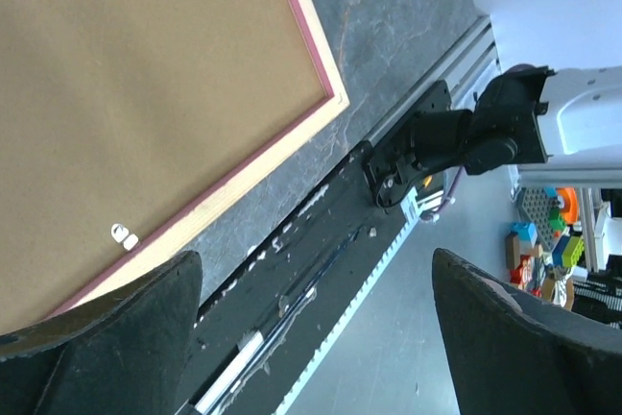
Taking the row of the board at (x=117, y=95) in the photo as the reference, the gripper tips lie below it.
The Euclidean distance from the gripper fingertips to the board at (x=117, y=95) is 6.6 in.
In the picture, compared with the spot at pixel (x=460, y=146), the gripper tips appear lower.
